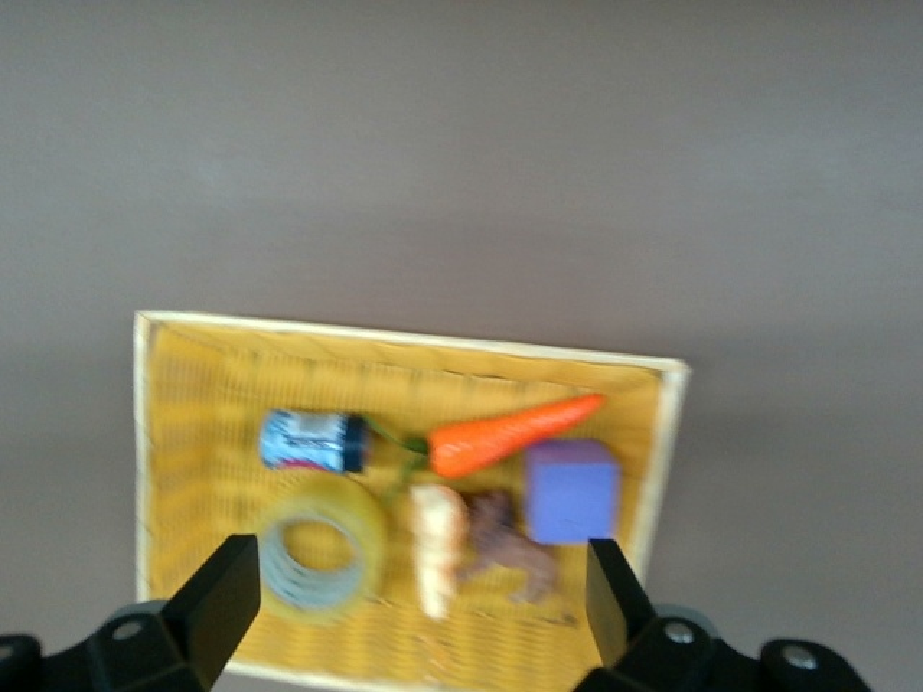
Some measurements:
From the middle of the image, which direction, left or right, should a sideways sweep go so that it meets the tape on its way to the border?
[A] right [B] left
B
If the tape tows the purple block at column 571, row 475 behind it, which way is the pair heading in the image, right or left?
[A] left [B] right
A
